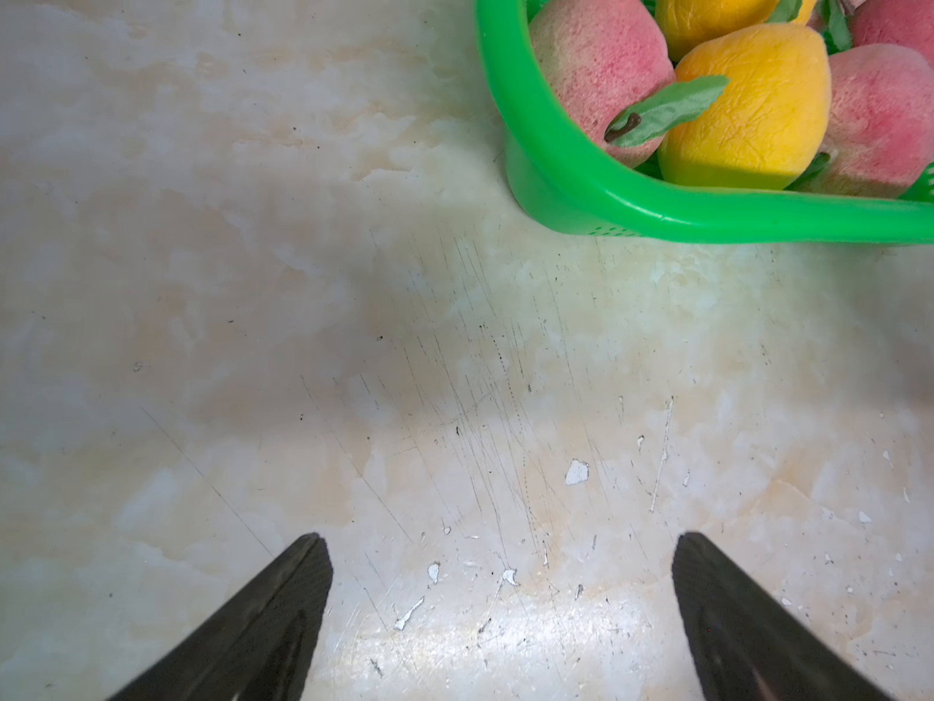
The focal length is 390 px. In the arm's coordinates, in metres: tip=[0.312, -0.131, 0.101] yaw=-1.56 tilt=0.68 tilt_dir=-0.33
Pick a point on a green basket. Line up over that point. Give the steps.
Green basket: pixel (575, 179)
Spot straight below the gripper: (445, 489)
Offset right in the picture ≈ 0.020 m
Offset up in the picture ≈ 0.092 m
Picture right, in the arm's axes = (cos(yaw), sin(yaw)) = (cos(-1.56), sin(-1.56)) = (0.011, -1.000)
Picture up, in the arm's axes = (-sin(yaw), cos(yaw)) = (1.000, 0.011)
Move = offset right × picture right + offset up × picture up = 0.020 × (0.011, -1.000) + 0.092 × (1.000, 0.011) = (0.092, -0.019) m
Goal = tip + move = (0.312, -0.131) + (0.092, -0.019) = (0.404, -0.150) m
Distance to move = √(0.092² + (-0.019)²) = 0.094 m
Lined up already (within 0.02 m)? 0.094 ≥ 0.02, so no
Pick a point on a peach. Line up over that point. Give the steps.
Peach: pixel (599, 42)
Spot straight below the gripper: (445, 489)
Offset right in the picture ≈ 0.043 m
Offset up in the picture ≈ 0.157 m
Picture right, in the arm's axes = (cos(yaw), sin(yaw)) = (cos(-1.56), sin(-1.56)) = (0.011, -1.000)
Picture up, in the arm's axes = (-sin(yaw), cos(yaw)) = (1.000, 0.011)
Move = offset right × picture right + offset up × picture up = 0.043 × (0.011, -1.000) + 0.157 × (1.000, 0.011) = (0.157, -0.041) m
Goal = tip + move = (0.312, -0.131) + (0.157, -0.041) = (0.469, -0.172) m
Distance to move = √(0.157² + (-0.041)²) = 0.162 m
Lined up already (within 0.02 m)? 0.162 ≥ 0.02, so no
